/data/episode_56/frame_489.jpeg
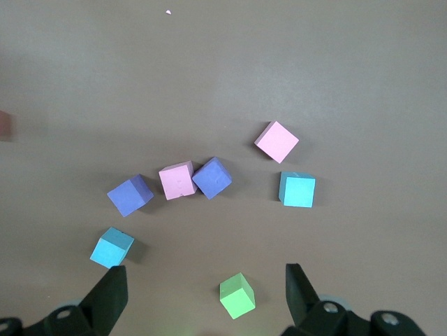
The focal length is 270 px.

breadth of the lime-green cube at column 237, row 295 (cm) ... 7.8
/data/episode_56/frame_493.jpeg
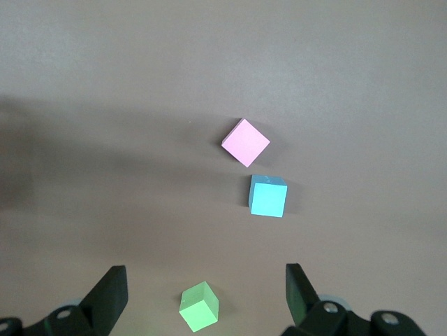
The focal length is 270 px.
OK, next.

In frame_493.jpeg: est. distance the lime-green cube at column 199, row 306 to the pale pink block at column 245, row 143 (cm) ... 34.5
